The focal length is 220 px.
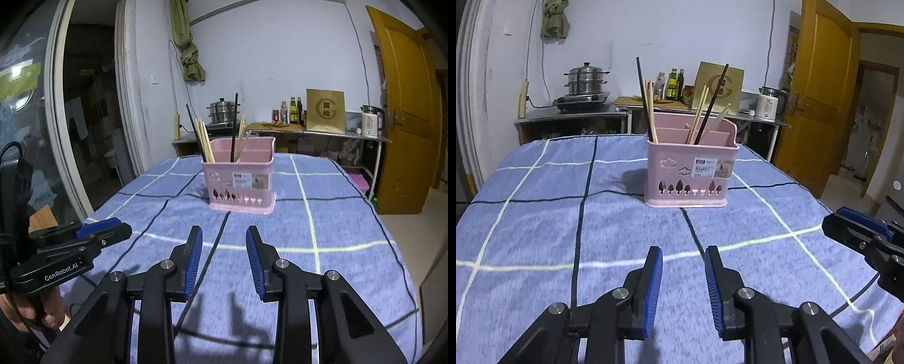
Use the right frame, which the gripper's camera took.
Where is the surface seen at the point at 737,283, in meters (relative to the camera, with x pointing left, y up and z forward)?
(-0.025, -0.044, 0.084)

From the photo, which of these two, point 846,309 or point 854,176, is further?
point 854,176

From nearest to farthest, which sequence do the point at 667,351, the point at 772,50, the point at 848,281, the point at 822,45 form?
the point at 667,351 < the point at 848,281 < the point at 822,45 < the point at 772,50

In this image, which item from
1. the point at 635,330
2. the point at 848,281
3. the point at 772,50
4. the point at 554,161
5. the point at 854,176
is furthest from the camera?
the point at 854,176

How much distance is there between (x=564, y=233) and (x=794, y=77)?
5.525 feet

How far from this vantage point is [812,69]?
1271 millimetres

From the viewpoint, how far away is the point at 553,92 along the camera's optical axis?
1400 millimetres

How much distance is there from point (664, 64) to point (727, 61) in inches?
20.30

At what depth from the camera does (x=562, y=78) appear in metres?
1.37

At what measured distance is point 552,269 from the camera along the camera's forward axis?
0.688 feet

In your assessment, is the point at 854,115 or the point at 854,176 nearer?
the point at 854,115

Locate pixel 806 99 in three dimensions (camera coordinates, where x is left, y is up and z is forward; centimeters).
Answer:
(-97.8, 67.3, 138.4)

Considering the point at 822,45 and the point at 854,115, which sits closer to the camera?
the point at 822,45

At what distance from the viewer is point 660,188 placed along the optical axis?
35.2 centimetres

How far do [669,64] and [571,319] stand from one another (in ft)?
5.68

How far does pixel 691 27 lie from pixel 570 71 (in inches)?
37.99

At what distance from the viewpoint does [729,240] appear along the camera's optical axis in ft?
0.98

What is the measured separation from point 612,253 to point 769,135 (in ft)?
5.08

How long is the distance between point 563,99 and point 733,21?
4.689 feet

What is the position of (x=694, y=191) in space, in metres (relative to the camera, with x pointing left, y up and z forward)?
(-0.024, -0.016, 0.362)

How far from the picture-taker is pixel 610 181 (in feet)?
1.34

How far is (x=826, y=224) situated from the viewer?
13.1 centimetres

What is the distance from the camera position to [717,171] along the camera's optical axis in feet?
1.14
